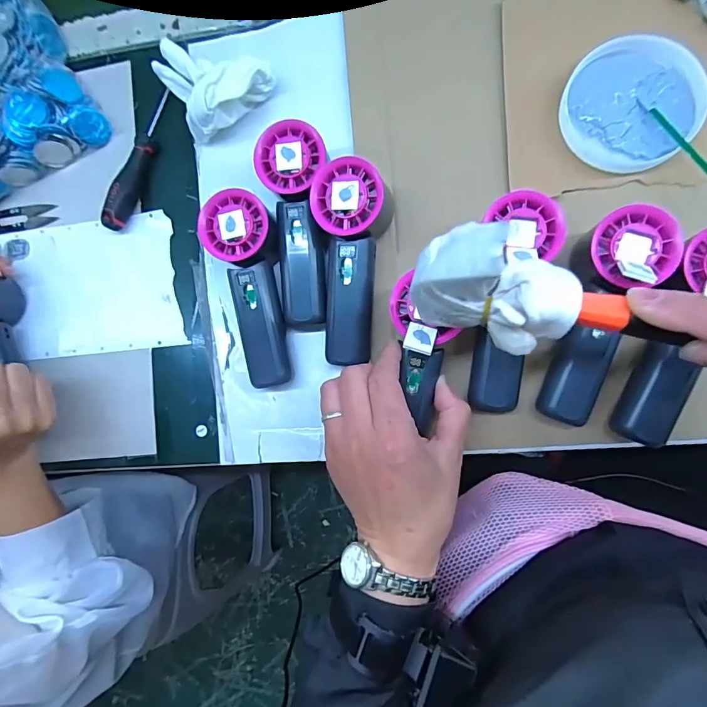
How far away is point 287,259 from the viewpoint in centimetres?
34.9

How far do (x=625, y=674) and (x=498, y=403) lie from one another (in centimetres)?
17.5

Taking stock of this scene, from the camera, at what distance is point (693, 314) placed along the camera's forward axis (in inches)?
7.31

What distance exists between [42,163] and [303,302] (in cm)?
29.8

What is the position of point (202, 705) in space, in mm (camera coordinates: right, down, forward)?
(-386, 898, 1095)

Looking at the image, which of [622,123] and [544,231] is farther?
[622,123]

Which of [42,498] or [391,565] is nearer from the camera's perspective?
[391,565]

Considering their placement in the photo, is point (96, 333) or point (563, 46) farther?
point (96, 333)

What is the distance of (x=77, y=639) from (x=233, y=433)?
21.6 centimetres

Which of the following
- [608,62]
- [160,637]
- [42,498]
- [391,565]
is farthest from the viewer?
[160,637]

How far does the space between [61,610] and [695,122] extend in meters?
0.647

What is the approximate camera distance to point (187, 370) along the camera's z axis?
0.394m

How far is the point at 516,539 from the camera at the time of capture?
33.9cm

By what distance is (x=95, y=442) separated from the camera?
1.320ft

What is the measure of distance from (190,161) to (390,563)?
0.384 m

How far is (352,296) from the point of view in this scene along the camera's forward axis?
1.117 feet

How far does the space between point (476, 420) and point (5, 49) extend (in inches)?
20.92

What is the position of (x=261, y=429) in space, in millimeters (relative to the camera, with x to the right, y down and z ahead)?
(-82, 68, 381)

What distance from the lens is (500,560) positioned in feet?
1.101

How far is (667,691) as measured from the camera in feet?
0.539

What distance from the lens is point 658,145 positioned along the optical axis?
33.3 centimetres

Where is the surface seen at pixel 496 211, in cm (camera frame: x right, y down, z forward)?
(10.3, -10.3, 31.0)

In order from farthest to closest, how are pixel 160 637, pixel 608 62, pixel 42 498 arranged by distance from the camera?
1. pixel 160 637
2. pixel 42 498
3. pixel 608 62
